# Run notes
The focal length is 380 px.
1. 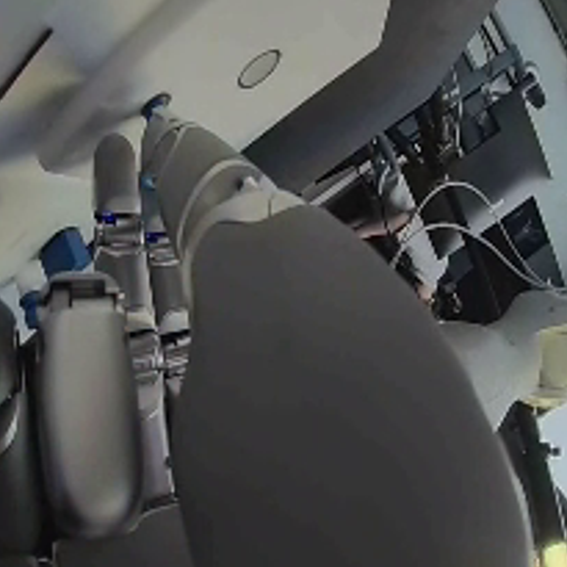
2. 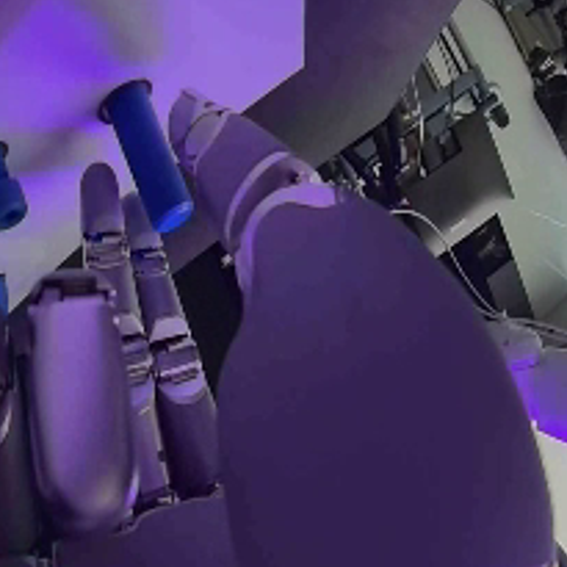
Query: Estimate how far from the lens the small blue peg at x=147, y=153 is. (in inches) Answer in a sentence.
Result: Along the camera's viewing axis, the small blue peg at x=147, y=153 is 4.6 inches out.
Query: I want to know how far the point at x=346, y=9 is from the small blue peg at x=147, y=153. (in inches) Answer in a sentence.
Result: The direct distance between the point at x=346, y=9 and the small blue peg at x=147, y=153 works out to 6.0 inches.
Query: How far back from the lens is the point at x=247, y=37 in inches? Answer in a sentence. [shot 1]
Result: The point at x=247, y=37 has a depth from the camera of 5.1 inches.
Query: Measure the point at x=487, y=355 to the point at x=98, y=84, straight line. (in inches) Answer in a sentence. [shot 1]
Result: A string stretched from the point at x=487, y=355 to the point at x=98, y=84 would measure 14.8 inches.
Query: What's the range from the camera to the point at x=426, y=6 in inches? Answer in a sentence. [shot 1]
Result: The camera sees the point at x=426, y=6 at a depth of 9.5 inches.
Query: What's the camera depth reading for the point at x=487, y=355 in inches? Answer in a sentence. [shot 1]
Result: The z-distance from the camera to the point at x=487, y=355 is 13.6 inches.
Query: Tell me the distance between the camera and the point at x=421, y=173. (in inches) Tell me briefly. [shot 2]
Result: The depth of the point at x=421, y=173 is 59.1 inches.
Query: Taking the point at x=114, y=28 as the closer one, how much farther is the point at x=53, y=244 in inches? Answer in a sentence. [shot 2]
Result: With the point at x=114, y=28 set to zero depth, the point at x=53, y=244 sits at 3.8 inches.
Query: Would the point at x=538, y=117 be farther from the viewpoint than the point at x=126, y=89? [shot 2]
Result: Yes
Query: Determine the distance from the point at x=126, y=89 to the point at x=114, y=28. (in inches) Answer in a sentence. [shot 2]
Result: The actual distance between the point at x=126, y=89 and the point at x=114, y=28 is close to 1.0 inches.
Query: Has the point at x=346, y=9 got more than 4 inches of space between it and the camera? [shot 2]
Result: Yes
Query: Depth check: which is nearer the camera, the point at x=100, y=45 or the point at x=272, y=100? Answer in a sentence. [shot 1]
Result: From the camera's viewpoint, the closer of the point at x=100, y=45 and the point at x=272, y=100 is the point at x=100, y=45.
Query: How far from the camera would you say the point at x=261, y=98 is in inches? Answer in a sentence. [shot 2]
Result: Along the camera's viewing axis, the point at x=261, y=98 is 9.2 inches out.
